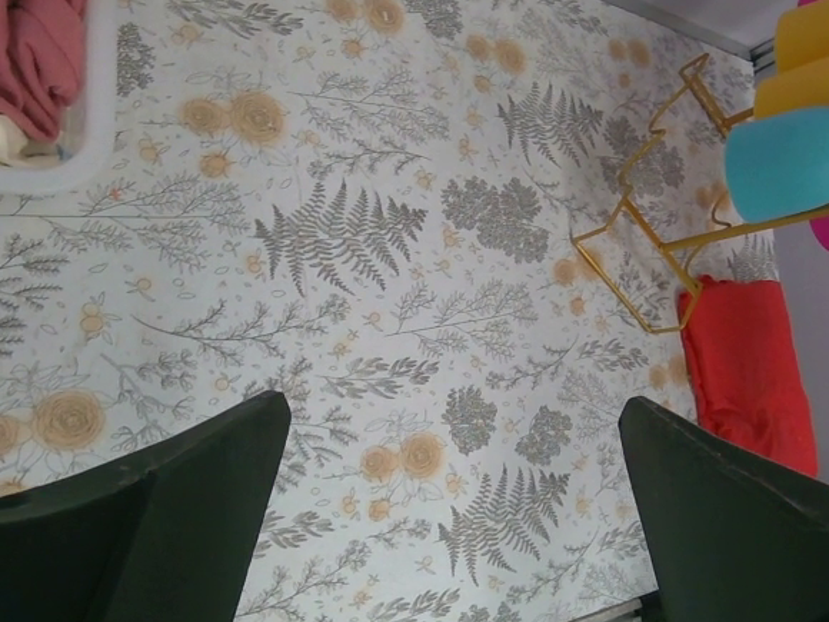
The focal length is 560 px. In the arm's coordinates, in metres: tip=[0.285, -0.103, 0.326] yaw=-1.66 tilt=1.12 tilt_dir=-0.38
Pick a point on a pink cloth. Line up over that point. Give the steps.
Pink cloth: pixel (43, 33)
Spot straight below the gripper: (233, 416)
Error right in the picture ≈ -0.126 m
Error up in the picture ≈ 0.194 m
Picture right, in the arm's axes = (cos(yaw), sin(yaw)) = (cos(-1.66), sin(-1.66)) = (-0.089, -0.996)
Picture up, in the arm's axes = (-sin(yaw), cos(yaw)) = (0.996, -0.089)
Move = error right · picture right + error up · picture up = -0.126 · (-0.089, -0.996) + 0.194 · (0.996, -0.089) = (0.204, 0.108) m
Target = tip + move = (0.285, -0.103) + (0.204, 0.108) = (0.489, 0.005) m
Distance to move = √(0.204² + 0.108²) = 0.231 m
Lined up before moving (within 0.02 m)? 0.231 ≥ 0.02, so no
